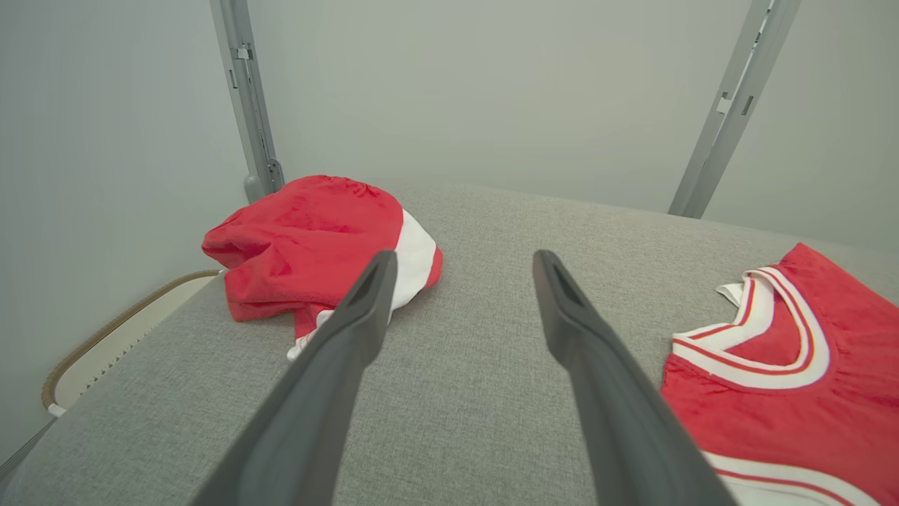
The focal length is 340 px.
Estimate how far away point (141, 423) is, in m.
0.196
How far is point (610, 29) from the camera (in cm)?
59.9
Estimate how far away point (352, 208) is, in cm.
34.5
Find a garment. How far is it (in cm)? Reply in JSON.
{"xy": [298, 243], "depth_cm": 27.2}
